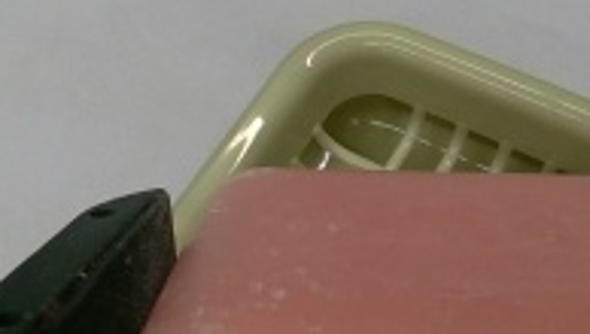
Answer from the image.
how far between the surface at (223,107) and the surface at (80,77) Answer: 4.1 centimetres.
From this vantage point, how far off is the surface at (138,283)? Answer: 8.4 centimetres.
Please compare the surface at (123,50) and the surface at (418,132) and say which is nearer to the camera. Answer: The surface at (418,132).
